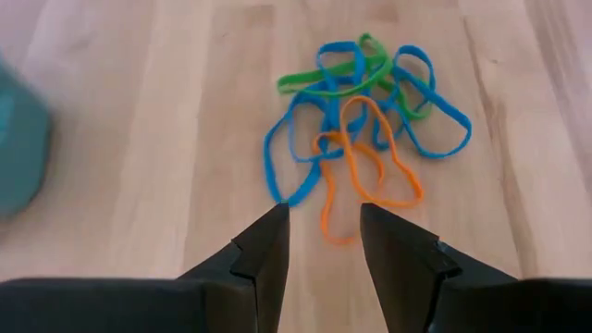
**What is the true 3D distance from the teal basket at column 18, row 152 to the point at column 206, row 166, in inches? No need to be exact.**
Looks like 4 inches.

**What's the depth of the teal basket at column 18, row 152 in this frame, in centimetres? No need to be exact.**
17 centimetres from the camera.

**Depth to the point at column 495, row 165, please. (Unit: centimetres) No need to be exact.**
It's about 18 centimetres away.

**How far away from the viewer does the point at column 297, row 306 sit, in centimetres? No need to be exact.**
I'd estimate 16 centimetres.

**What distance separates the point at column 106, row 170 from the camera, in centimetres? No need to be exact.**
It's 19 centimetres away.

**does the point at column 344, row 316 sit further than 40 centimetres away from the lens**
No.

